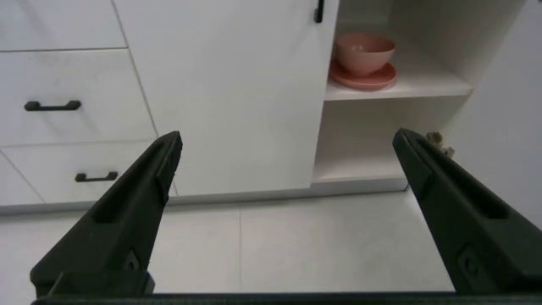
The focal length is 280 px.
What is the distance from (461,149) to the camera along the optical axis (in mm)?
729

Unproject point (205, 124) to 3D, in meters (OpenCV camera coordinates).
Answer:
(-0.152, -0.076, 0.642)

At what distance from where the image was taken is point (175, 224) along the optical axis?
84.9 cm

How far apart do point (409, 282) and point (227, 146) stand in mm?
596

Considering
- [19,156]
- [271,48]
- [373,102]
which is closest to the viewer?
[271,48]

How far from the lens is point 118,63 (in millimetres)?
541

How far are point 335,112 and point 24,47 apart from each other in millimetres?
869

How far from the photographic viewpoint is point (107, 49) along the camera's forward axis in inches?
20.57

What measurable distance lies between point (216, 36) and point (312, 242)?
602mm

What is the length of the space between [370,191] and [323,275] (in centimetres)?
33.8

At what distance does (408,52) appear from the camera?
0.824 meters

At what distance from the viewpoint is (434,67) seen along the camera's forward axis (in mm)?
756

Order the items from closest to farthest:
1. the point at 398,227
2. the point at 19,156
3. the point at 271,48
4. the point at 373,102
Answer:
1. the point at 271,48
2. the point at 19,156
3. the point at 398,227
4. the point at 373,102

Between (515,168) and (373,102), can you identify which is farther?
(373,102)

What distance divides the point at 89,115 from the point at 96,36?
0.607 ft

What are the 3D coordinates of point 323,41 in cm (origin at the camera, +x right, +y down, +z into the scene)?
(10.2, -22.7, 55.0)

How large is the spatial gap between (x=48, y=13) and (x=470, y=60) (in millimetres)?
890

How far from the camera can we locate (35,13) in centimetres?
47.8

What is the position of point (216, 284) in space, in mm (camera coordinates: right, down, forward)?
(-145, 334, 733)

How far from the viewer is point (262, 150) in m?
0.713

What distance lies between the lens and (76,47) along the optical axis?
1.696ft

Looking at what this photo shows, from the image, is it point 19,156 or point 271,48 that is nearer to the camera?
point 271,48

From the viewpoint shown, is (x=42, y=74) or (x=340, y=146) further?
(x=340, y=146)
